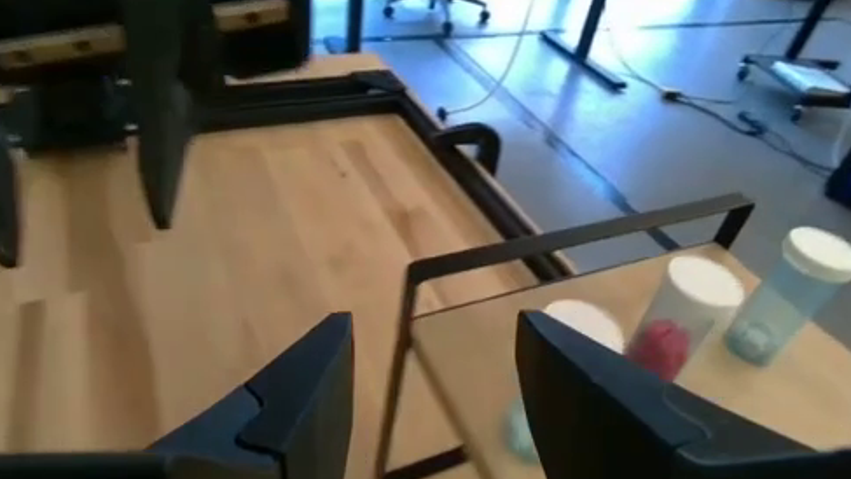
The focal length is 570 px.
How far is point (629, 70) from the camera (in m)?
3.152
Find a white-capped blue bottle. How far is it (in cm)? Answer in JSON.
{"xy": [816, 270], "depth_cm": 21.9}
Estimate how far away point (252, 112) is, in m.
0.657
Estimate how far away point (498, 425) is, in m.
0.218
